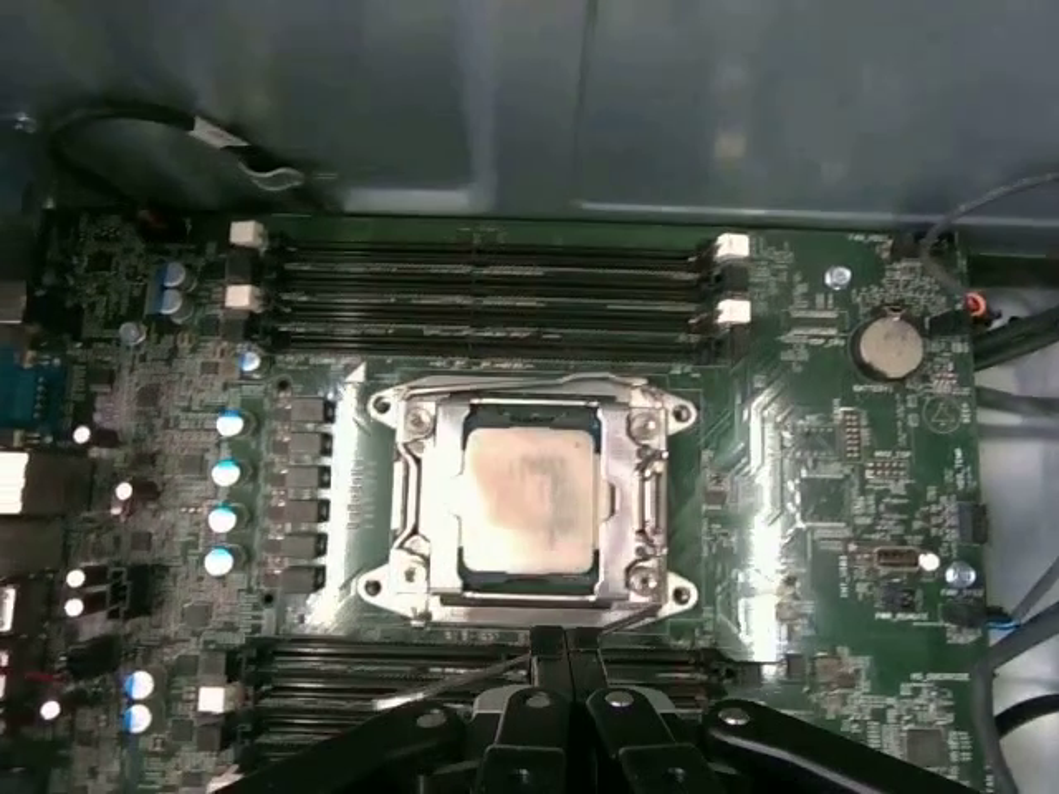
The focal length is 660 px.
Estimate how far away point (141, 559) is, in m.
0.200
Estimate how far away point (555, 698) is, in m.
0.113
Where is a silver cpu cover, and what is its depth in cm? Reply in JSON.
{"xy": [531, 478], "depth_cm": 19.6}
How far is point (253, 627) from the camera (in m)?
0.198
